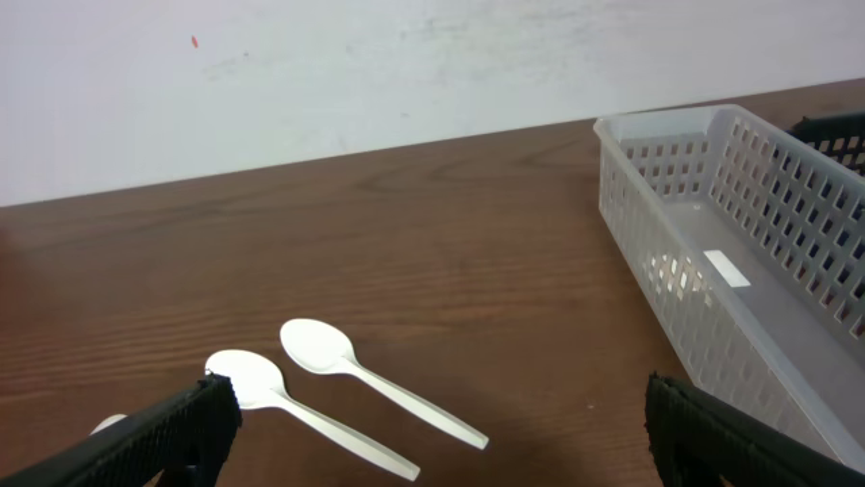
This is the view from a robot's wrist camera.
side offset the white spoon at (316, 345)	86 mm left.
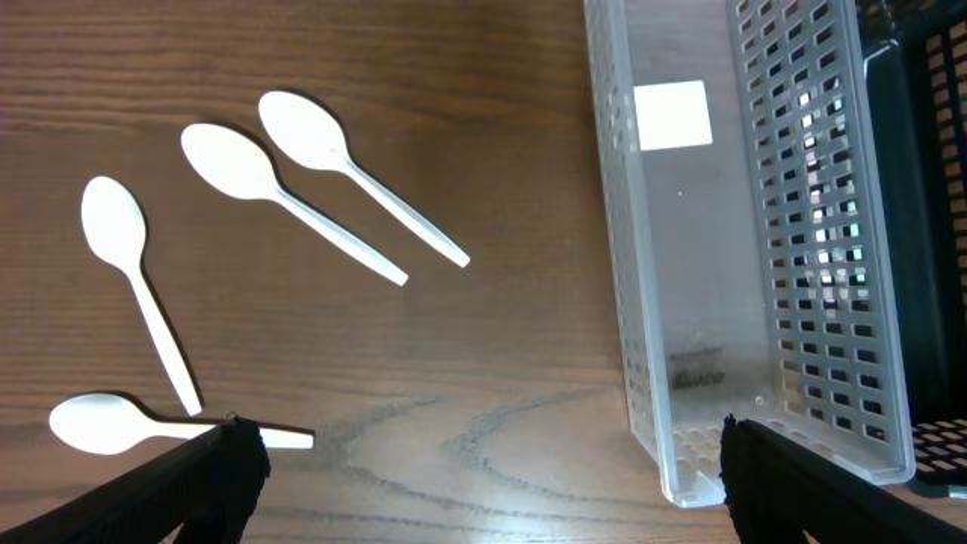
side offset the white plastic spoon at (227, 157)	170 mm left.
